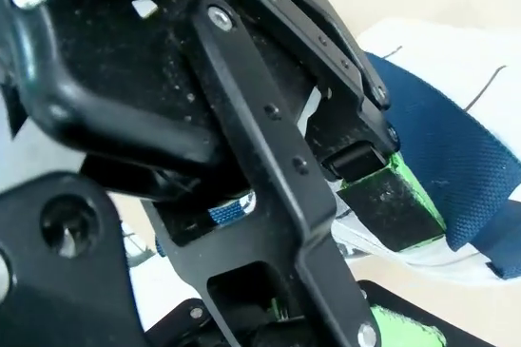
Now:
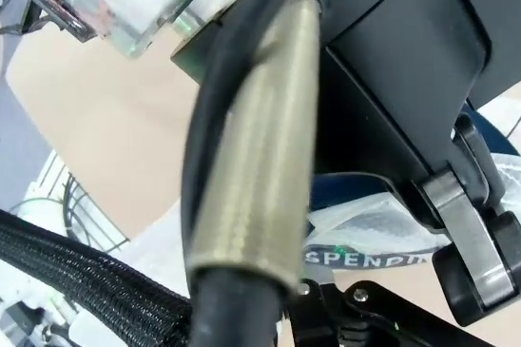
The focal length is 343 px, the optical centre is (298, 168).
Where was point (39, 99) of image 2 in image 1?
hidden
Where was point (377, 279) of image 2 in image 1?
[371, 264]
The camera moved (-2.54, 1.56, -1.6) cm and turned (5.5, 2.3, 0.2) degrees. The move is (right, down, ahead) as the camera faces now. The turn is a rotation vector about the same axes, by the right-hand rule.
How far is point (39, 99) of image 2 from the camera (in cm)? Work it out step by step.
In image 1: hidden, so can't triangulate
Estimated depth: about 39.6 cm
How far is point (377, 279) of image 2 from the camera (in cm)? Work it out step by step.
In image 1: (371, 264)
Lens distortion: too large to triangulate
Estimated depth: about 38.9 cm
